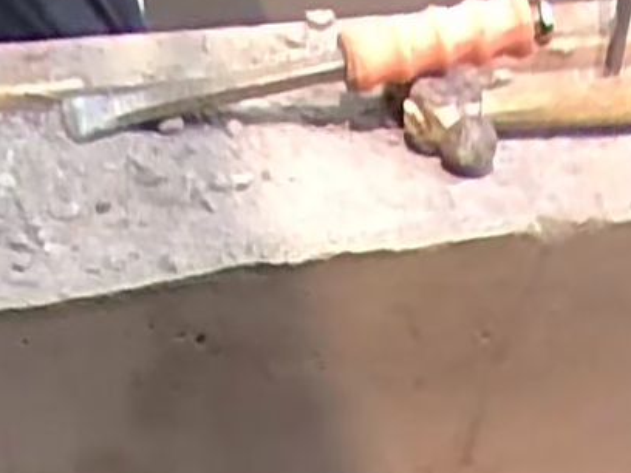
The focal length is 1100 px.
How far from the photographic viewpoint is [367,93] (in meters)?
0.534

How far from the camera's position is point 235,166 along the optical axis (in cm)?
50.1

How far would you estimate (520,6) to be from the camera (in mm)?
513

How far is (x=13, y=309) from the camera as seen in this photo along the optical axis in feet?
1.354

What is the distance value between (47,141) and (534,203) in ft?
0.736

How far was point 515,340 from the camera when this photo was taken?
505 millimetres

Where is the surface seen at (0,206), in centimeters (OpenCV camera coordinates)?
(-13.2, -1.3, 45.8)

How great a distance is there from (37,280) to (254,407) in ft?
0.378

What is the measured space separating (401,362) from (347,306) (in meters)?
0.048

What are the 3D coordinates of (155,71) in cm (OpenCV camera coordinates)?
(-7.8, -8.0, 53.5)

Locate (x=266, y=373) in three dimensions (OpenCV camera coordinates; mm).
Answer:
(-21, 59, 471)

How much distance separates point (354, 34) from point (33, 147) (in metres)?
0.161

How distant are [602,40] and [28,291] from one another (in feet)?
1.194

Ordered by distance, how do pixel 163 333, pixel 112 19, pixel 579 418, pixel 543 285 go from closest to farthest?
pixel 163 333 → pixel 543 285 → pixel 579 418 → pixel 112 19

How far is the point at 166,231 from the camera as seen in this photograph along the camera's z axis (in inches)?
17.94

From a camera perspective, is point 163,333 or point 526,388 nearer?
point 163,333

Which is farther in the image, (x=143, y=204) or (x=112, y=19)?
(x=112, y=19)

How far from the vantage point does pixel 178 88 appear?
0.525m

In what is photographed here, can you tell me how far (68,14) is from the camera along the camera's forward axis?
868 millimetres

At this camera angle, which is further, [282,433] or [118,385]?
[282,433]

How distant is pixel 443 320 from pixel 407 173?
7.1 centimetres

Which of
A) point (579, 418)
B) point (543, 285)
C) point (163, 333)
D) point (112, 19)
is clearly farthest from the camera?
point (112, 19)

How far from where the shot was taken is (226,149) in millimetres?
511
